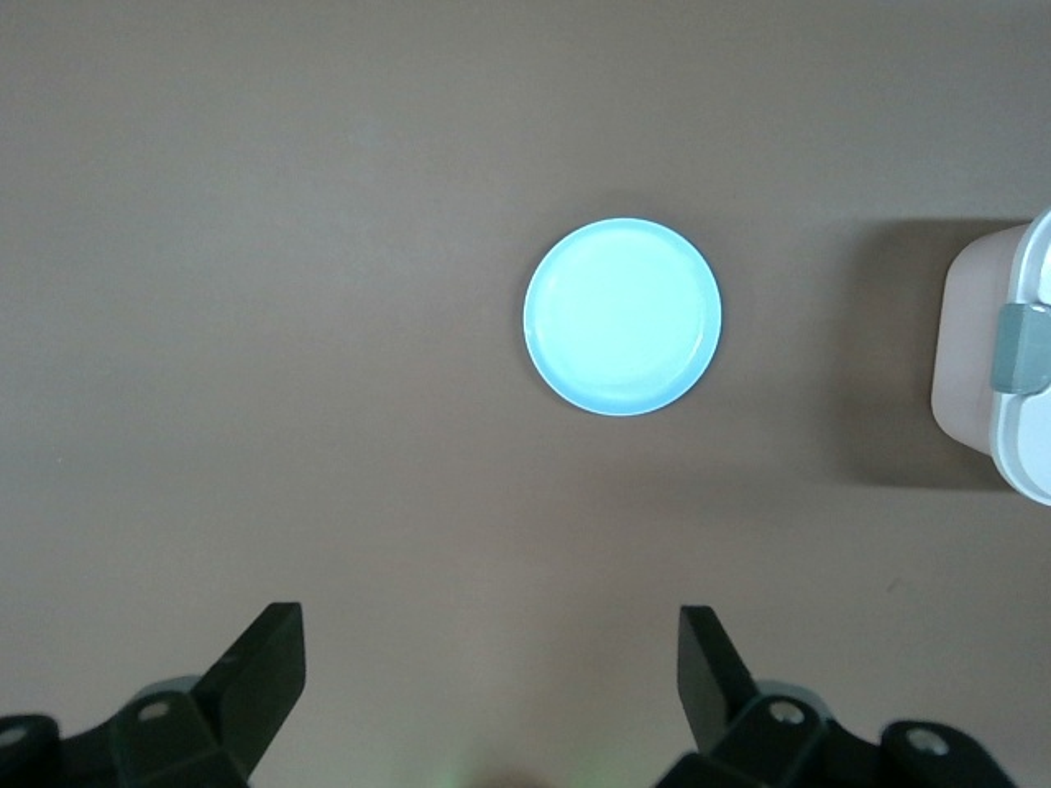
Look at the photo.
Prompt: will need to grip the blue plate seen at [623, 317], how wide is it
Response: about 18.7 cm

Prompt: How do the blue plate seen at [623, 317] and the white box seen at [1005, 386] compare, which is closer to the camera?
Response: the white box

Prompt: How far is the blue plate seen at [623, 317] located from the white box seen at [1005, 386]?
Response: about 30.8 cm

